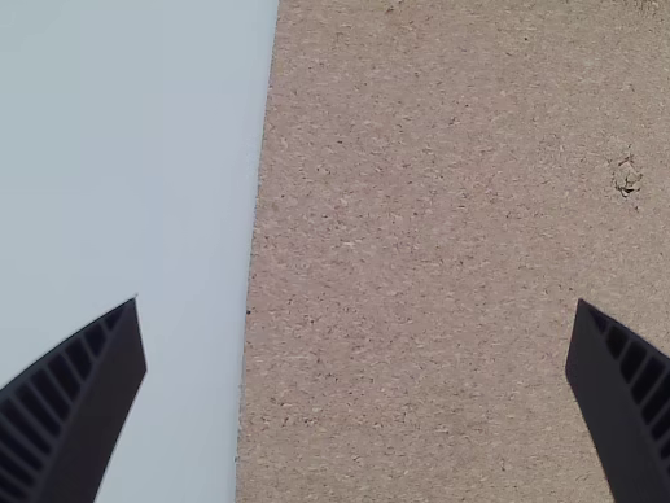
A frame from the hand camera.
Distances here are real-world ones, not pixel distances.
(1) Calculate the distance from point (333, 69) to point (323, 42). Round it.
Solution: A straight line from point (333, 69) to point (323, 42) would be 0.01 metres long.
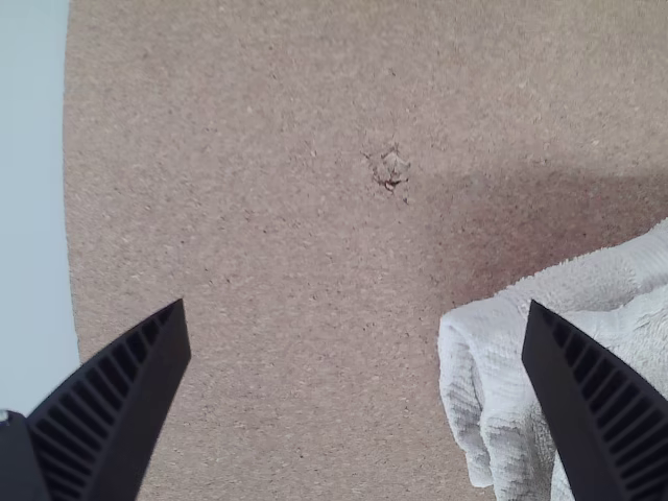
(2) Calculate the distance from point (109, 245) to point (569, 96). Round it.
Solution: A straight line from point (109, 245) to point (569, 96) would be 0.17 metres long.
